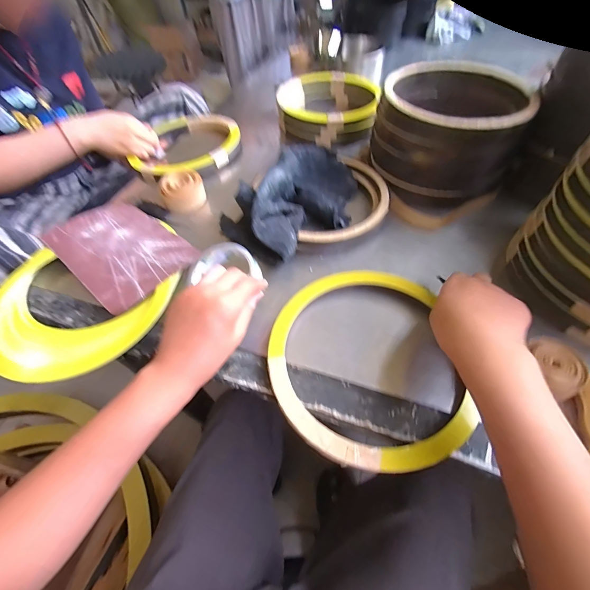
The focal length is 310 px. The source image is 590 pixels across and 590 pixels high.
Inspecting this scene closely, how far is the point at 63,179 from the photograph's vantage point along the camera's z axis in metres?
0.79

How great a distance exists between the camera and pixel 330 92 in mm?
745

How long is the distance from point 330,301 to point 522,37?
3.918 ft

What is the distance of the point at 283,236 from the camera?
409mm

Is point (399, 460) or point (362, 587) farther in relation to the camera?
point (362, 587)

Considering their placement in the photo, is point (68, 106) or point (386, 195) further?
point (68, 106)

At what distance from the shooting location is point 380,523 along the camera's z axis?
0.44m

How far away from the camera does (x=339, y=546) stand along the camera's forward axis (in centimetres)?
46.3

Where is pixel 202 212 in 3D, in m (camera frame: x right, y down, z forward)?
(-0.159, -0.142, 0.525)

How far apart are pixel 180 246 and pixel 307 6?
45.21 inches

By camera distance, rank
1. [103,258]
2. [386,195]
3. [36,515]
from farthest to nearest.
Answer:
[386,195] → [103,258] → [36,515]

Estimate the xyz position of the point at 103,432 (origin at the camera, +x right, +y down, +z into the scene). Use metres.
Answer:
(-0.166, 0.119, 0.265)

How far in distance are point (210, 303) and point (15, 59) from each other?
797 millimetres

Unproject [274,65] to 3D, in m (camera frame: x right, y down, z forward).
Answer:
(-0.082, -0.905, 1.207)

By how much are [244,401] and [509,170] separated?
594mm

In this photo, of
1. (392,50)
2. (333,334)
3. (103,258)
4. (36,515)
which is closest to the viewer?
(36,515)

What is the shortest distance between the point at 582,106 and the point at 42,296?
77.8cm

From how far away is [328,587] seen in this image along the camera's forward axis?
42.5cm

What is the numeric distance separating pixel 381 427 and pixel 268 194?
32.5cm

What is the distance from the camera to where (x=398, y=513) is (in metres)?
0.43

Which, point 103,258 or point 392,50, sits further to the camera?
point 392,50

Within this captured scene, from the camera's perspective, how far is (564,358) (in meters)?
0.30

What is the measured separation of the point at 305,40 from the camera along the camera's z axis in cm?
113.7
